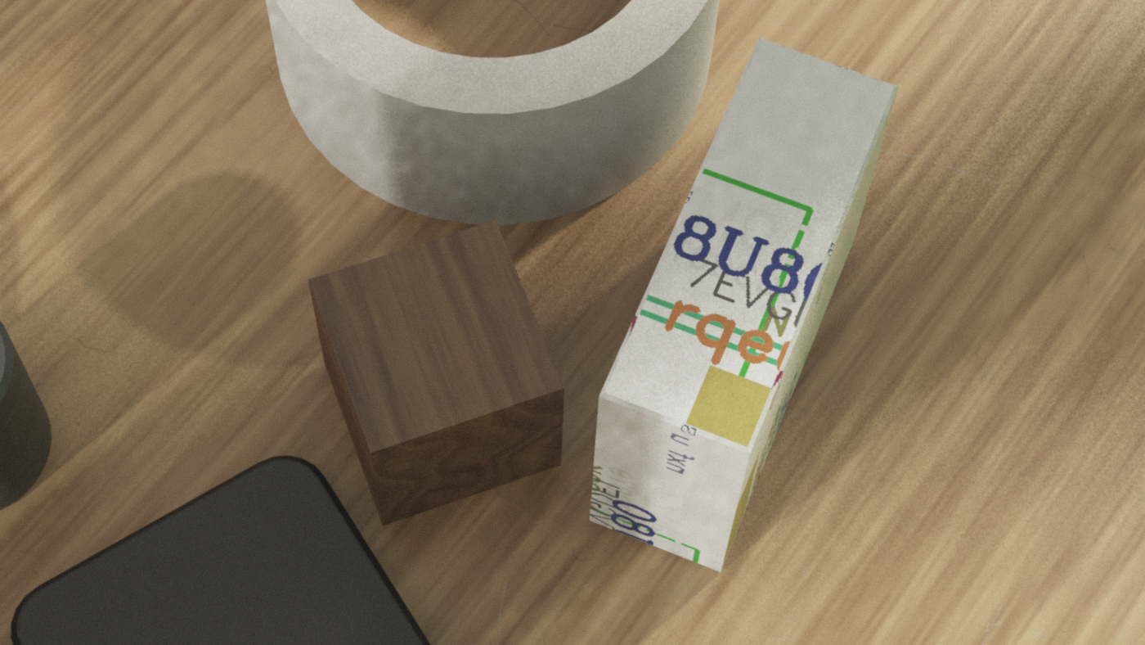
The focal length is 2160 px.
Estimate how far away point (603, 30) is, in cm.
45.5
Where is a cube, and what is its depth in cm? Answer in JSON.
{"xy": [440, 371], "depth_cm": 42.8}
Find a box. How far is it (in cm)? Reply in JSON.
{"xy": [736, 303], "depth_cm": 40.7}
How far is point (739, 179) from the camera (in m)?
0.42
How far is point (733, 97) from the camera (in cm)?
42.8
